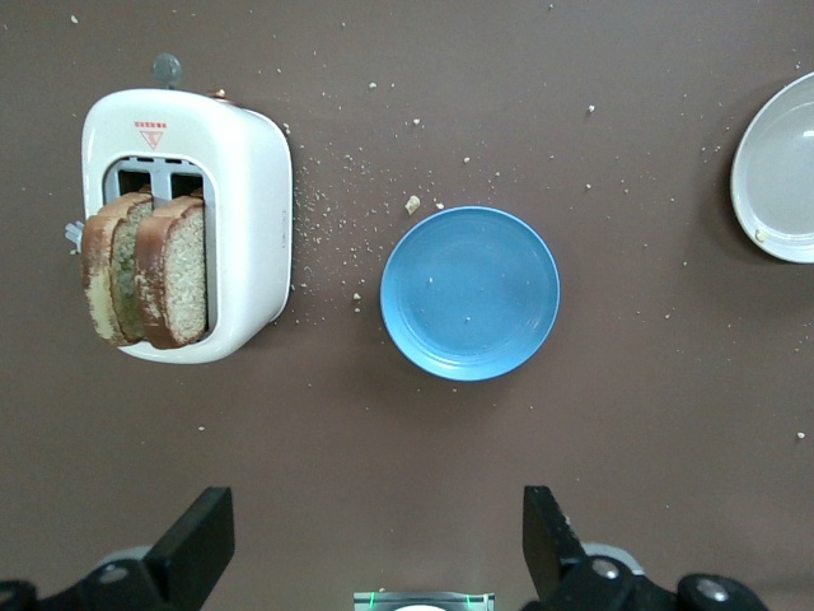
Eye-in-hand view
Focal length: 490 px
Quick one: lateral offset from the jaws to the white toaster? In millimeters, please.
165 to the left
In the end effector's frame, what is the left/right and up/down move toward the blue plate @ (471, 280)? In millimeters, please.
77 to the right, 62 up
How far is the blue plate beyond where the jaws currently end, along the gripper axis? In millimeters, please.
403
What is the up/down distance the TCP must travel in the tool frame to align with the white toaster? In millimeters, please.
171 up
